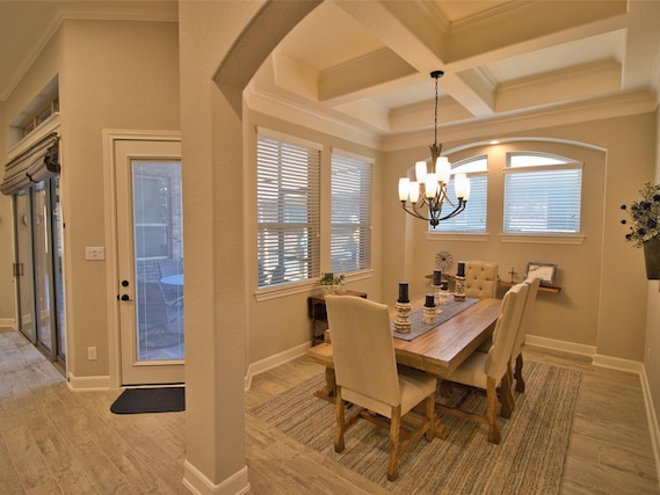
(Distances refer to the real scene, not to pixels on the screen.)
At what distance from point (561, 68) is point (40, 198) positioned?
6027 millimetres

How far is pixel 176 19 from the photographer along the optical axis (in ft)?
9.83

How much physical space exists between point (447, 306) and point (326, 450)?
179cm

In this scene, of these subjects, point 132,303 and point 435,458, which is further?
point 132,303

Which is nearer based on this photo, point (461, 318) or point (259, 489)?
point (259, 489)

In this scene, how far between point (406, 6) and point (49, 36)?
132 inches

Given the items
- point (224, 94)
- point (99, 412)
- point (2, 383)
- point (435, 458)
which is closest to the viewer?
point (224, 94)

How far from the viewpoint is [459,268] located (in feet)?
11.8

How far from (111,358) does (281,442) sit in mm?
1829

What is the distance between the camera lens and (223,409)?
6.14ft

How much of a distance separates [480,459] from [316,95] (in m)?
3.62

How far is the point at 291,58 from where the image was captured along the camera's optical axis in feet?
11.1

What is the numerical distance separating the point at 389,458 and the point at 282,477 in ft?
2.30

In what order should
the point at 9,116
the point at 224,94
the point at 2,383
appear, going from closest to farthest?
the point at 224,94, the point at 2,383, the point at 9,116

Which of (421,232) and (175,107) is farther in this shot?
(421,232)

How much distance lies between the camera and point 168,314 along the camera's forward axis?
325cm

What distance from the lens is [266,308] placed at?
374 cm

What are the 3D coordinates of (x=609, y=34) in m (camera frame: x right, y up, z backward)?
(2.34, 1.78, -2.84)

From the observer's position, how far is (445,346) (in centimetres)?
235

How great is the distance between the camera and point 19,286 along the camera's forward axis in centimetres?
487

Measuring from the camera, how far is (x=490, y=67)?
11.6ft

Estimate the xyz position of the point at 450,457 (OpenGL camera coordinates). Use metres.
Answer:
(0.81, -1.41, -2.29)

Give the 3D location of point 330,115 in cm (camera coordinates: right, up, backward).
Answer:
(0, 164, -424)
